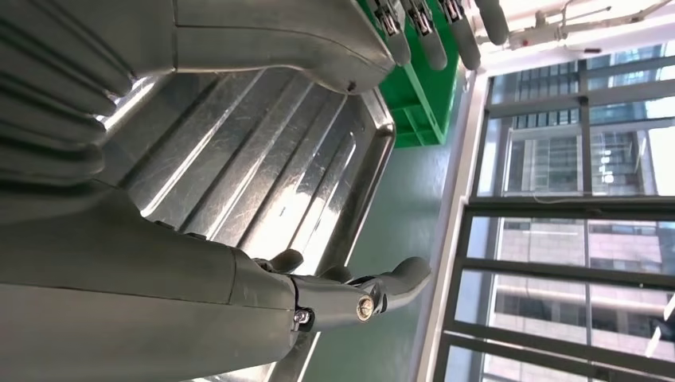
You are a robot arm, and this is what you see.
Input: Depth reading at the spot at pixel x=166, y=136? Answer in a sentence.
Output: Seen from the camera, the spot at pixel x=166, y=136 lies at a depth of 20.3cm.
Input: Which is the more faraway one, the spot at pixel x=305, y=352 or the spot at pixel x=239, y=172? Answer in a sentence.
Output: Ranking the spot at pixel x=305, y=352 and the spot at pixel x=239, y=172 by depth, the farther comes out as the spot at pixel x=305, y=352.
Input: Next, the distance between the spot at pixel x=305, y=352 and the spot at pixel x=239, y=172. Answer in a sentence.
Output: Between the spot at pixel x=305, y=352 and the spot at pixel x=239, y=172, the distance is 15.8cm.
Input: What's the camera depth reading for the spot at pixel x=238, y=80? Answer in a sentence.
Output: The scene depth at the spot at pixel x=238, y=80 is 24.6cm.
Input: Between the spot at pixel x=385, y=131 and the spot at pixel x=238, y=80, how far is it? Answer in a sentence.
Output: Between the spot at pixel x=238, y=80 and the spot at pixel x=385, y=131, the distance is 20.5cm.
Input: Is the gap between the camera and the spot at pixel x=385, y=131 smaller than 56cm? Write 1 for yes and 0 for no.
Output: 1
